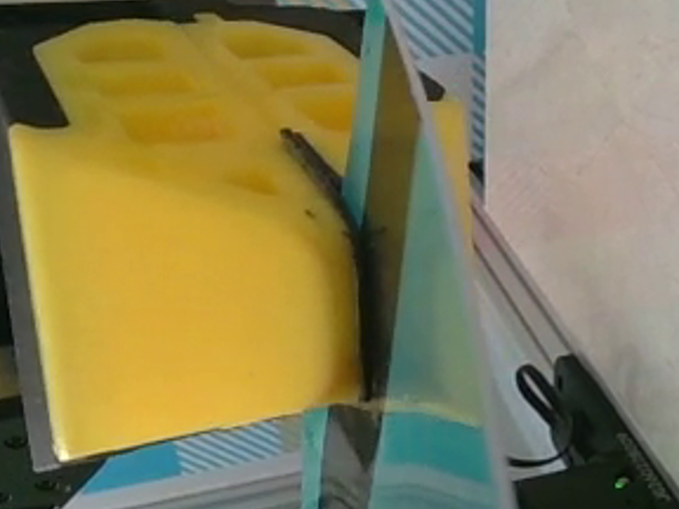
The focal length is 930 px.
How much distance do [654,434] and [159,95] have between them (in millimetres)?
395

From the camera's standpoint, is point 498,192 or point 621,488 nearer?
point 621,488

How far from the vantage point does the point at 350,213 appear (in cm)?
8.1

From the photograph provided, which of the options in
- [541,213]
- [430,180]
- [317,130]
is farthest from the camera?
[541,213]

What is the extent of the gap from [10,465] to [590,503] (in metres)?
0.29

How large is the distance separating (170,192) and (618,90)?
37.3 cm

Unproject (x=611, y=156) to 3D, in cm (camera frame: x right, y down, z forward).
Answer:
(13.1, -4.7, 44.0)

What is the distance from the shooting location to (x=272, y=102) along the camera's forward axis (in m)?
0.10

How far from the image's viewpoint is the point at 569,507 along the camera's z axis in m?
0.44

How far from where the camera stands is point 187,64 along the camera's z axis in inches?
4.32

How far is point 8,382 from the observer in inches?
6.05

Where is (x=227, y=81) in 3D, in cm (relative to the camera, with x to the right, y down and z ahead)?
(-1.3, -2.0, 10.6)

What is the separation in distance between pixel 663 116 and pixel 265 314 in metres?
0.34

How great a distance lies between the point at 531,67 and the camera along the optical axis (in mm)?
522

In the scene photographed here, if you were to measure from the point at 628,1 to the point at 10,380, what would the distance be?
32.7 cm

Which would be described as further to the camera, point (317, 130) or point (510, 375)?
point (510, 375)

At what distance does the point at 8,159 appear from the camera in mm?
92

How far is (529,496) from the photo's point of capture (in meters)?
0.44

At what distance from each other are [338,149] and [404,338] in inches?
1.02

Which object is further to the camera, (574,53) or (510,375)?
(510,375)

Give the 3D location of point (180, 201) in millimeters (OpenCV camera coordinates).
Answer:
(-14, -5, 82)

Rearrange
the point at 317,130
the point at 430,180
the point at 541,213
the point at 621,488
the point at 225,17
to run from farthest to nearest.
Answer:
the point at 541,213, the point at 621,488, the point at 225,17, the point at 317,130, the point at 430,180

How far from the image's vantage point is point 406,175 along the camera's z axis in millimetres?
70
